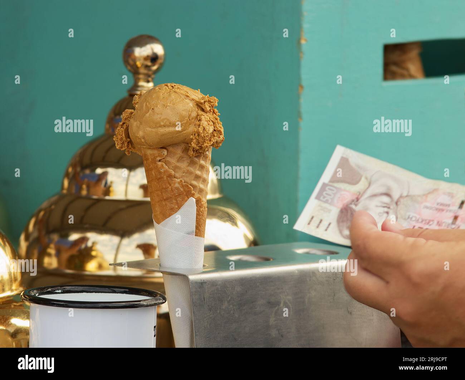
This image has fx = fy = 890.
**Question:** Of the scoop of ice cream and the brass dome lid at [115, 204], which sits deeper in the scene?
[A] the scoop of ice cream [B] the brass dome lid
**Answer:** B

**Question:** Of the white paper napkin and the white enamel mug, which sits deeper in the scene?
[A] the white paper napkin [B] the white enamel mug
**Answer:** A

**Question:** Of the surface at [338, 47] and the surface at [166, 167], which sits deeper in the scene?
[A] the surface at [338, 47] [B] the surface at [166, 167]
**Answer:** A

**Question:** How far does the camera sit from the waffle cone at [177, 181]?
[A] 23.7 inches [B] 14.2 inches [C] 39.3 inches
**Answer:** A

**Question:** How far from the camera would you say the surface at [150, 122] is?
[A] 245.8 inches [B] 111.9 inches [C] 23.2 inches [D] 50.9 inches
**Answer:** C

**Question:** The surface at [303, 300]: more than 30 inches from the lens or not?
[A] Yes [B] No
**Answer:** B

